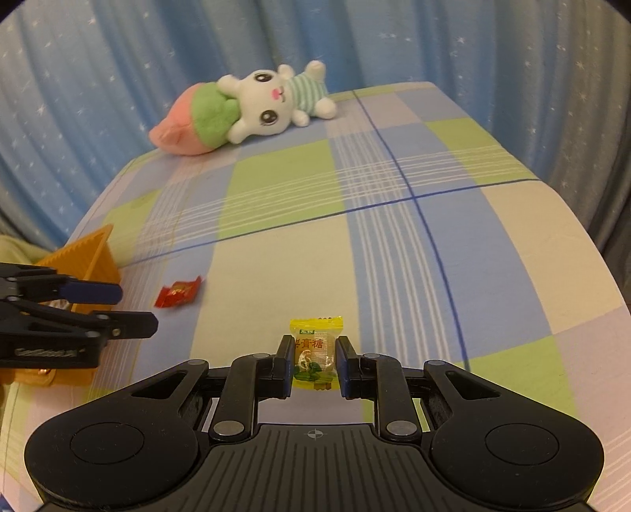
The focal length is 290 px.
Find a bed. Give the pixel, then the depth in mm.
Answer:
(394, 252), 252 mm

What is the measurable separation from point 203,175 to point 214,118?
0.326 feet

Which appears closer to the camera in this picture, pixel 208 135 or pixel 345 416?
pixel 345 416

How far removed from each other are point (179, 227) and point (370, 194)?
24.8 centimetres

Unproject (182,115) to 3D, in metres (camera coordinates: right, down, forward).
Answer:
(-0.224, -0.266, 0.411)

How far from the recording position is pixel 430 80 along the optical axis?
570 mm

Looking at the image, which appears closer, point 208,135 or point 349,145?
point 349,145

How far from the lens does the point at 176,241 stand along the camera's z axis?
1.135 ft

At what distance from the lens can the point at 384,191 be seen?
0.30 meters

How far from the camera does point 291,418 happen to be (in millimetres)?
185

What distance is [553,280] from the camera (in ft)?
0.62

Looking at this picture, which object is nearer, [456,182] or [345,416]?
[345,416]

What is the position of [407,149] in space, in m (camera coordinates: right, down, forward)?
(0.121, -0.161, 0.347)

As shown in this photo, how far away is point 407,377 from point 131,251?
0.41 meters

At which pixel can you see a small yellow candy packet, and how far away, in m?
(317, 356), 0.136 m

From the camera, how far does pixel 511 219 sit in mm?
237

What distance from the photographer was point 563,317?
0.17m

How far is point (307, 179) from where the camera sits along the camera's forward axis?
13.89 inches

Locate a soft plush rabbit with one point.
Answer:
(272, 102)

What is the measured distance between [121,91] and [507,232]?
2.883 ft
